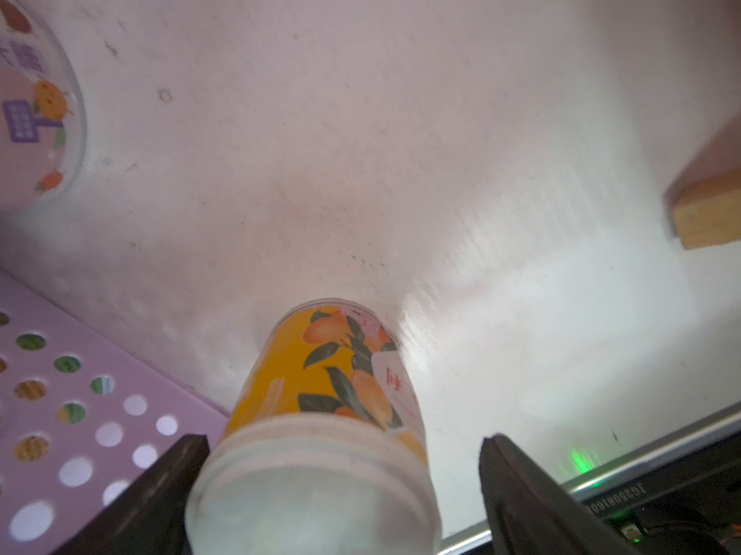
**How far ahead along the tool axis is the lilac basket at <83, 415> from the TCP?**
About 1.6 centimeters

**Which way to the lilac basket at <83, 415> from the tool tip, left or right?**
Left

